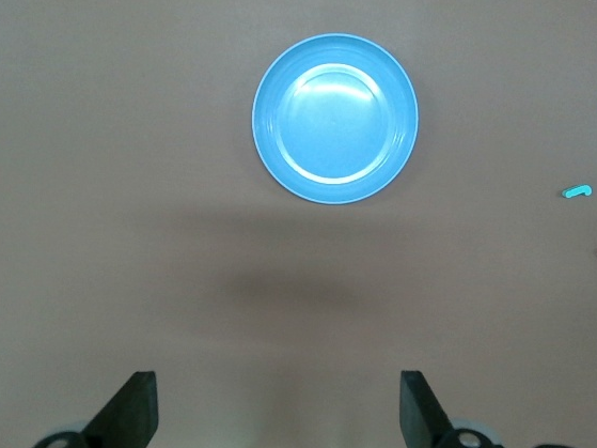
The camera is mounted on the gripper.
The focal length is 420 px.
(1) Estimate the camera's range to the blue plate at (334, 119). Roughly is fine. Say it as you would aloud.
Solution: five hundred six millimetres
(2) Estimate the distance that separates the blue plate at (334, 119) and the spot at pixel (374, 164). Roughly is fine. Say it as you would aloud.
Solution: seventy-four millimetres
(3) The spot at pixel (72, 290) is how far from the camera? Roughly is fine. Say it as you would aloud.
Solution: five hundred seventy millimetres
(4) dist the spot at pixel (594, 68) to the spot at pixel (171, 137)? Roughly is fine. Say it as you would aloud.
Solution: five hundred twenty-six millimetres
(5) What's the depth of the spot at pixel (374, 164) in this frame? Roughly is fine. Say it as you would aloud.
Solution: five hundred sixteen millimetres
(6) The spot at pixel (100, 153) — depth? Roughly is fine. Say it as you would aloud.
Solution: five hundred twenty-seven millimetres
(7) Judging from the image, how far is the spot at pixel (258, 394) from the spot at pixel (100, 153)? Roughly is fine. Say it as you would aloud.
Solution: three hundred ninety-four millimetres
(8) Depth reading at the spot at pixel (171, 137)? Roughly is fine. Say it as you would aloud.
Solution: five hundred twenty-one millimetres
